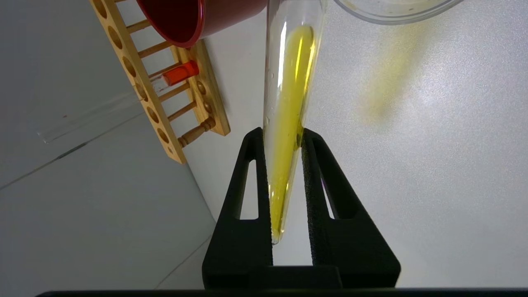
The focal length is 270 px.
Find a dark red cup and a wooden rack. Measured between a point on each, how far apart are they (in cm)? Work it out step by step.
Dark red cup: pixel (186, 20), depth: about 18.8 cm
Wooden rack: pixel (200, 86), depth: about 35.5 cm
Offset across the image: about 2.9 cm
Depth offset = 35.5 - 18.8 = 16.7 cm
Total distance = sqrt(offset across the image^2 + depth offset^2) = sqrt(2.9^2 + 16.7^2) = 16.9 cm
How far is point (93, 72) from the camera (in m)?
0.441
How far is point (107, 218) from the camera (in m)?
0.535
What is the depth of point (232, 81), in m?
0.318
